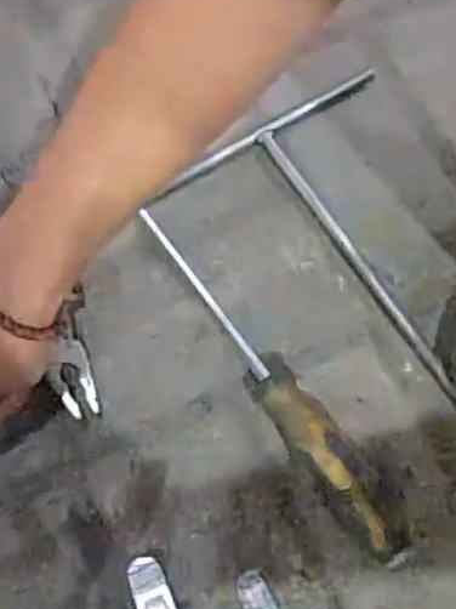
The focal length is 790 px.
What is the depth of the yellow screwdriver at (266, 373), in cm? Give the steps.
Opposite edges: (138, 215), (409, 550)
Real size across the view ≈ 26.7 cm
Size in the image = sqrt((409 - 138)^2 + (550 - 215)^2) = 431 px
Depth = focal length * real size / size in the image = 790 * 26.7 / 431 = 48.9 cm
